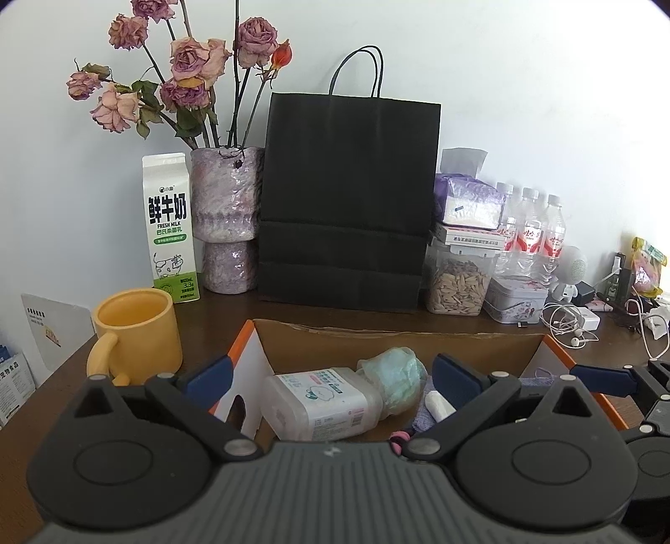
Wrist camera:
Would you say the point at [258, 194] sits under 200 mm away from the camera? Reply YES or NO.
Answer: NO.
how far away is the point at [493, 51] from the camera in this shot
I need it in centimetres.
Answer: Estimated at 42.0 cm.
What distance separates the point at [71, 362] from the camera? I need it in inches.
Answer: 11.0 in or so.
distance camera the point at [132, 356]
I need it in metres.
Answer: Looks like 0.256 m.
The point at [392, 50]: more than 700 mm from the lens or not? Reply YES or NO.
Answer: NO.
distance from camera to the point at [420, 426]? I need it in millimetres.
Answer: About 190 mm.
